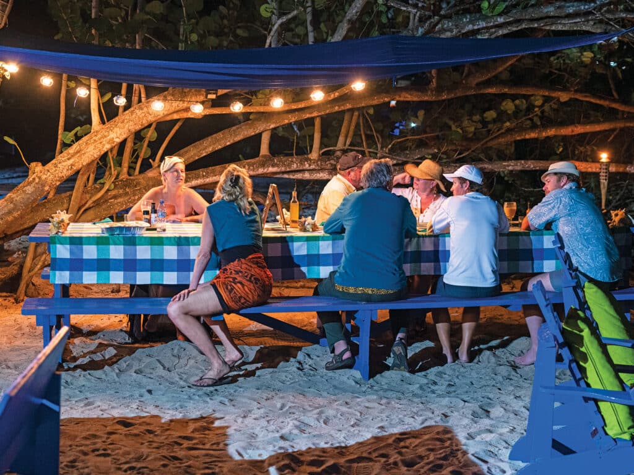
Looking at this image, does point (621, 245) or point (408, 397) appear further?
point (621, 245)

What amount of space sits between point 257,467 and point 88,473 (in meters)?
0.70

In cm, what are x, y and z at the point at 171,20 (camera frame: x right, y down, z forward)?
(-159, -238, 783)

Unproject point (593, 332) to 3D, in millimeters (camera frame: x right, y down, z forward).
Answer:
(1092, 375, 2820)

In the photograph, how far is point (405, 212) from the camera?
443 centimetres

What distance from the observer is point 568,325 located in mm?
2818

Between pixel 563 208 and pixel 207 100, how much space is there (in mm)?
3683

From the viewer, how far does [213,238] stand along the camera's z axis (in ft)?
14.0

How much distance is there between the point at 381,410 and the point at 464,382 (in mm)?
754

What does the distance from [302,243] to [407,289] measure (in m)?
0.91

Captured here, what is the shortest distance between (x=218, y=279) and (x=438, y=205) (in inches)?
79.1

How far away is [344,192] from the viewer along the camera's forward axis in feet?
17.6

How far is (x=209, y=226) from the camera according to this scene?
4234mm

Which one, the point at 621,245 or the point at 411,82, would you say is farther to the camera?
the point at 411,82

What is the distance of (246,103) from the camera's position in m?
7.30

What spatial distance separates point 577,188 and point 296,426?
2.47 meters

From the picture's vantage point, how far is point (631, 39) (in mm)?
7180

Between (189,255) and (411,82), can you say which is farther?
(411,82)

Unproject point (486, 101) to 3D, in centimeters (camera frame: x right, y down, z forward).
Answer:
(224, -179, 942)

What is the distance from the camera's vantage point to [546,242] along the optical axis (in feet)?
16.7

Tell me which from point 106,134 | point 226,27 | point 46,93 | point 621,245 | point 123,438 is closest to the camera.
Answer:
point 123,438

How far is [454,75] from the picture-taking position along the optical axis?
807 centimetres

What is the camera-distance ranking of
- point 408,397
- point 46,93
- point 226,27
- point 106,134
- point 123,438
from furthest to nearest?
point 46,93 → point 226,27 → point 106,134 → point 408,397 → point 123,438
